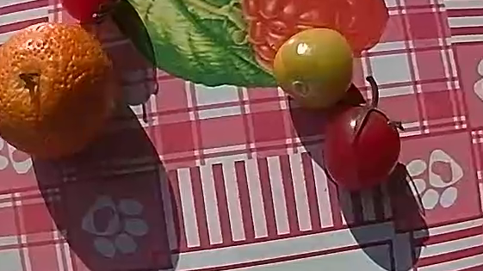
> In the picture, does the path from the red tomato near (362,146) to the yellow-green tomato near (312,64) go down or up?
up
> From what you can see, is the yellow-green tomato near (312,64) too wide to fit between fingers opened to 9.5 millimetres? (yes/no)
yes
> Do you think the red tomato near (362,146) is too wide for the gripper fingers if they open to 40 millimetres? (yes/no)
no
